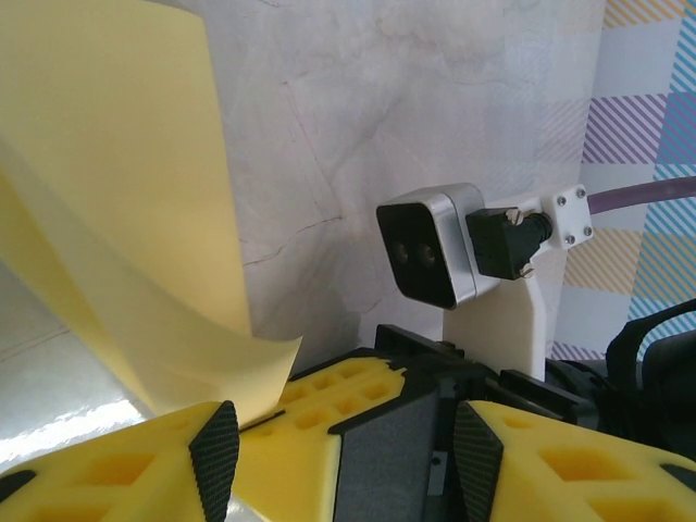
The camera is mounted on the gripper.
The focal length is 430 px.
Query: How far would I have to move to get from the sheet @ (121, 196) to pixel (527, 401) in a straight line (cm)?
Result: 13.7 cm
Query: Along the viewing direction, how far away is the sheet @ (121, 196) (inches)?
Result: 4.3 in
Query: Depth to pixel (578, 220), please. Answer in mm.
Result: 144 mm
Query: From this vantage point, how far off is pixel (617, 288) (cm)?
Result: 57.4 cm
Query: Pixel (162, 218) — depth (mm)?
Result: 120 mm
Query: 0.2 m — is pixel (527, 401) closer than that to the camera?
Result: yes
